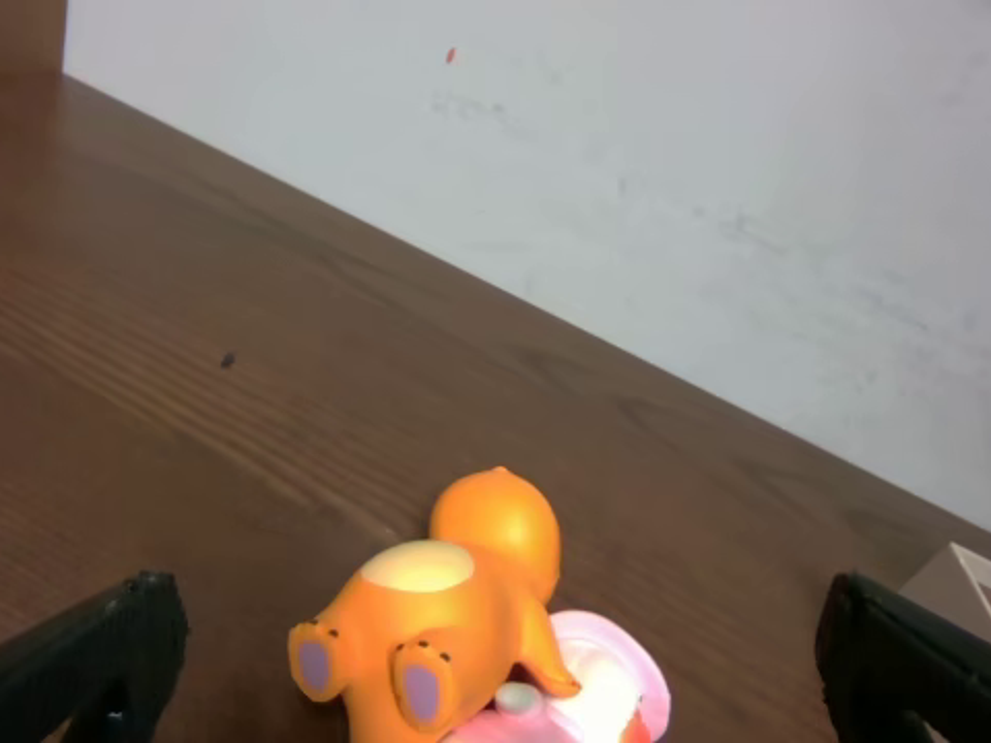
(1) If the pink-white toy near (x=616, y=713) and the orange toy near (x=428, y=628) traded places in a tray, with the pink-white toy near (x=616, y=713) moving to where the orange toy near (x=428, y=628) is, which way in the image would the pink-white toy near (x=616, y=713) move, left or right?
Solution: Left.
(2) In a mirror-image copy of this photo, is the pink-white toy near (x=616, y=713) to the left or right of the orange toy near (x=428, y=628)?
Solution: Left.
